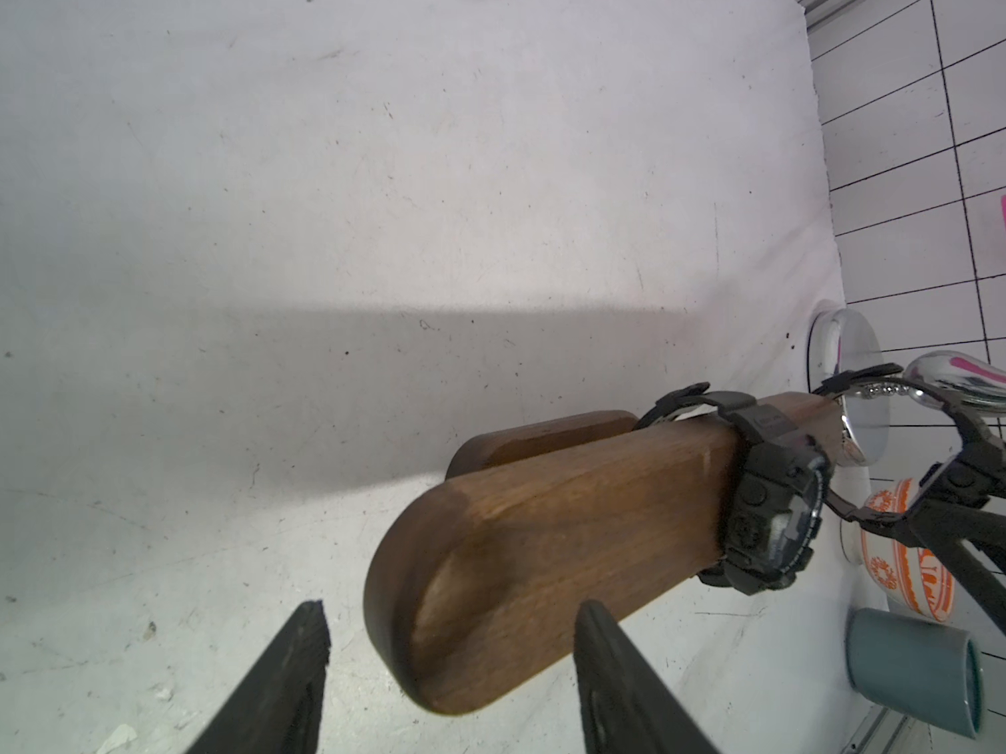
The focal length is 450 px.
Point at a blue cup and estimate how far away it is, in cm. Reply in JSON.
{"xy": [909, 660], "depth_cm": 37.7}
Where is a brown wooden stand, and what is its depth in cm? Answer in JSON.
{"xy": [586, 516], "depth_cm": 11.8}
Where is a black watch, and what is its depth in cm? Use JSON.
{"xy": [772, 519], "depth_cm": 15.1}
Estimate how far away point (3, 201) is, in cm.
12.4
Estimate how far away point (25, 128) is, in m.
0.13
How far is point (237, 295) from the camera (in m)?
0.16
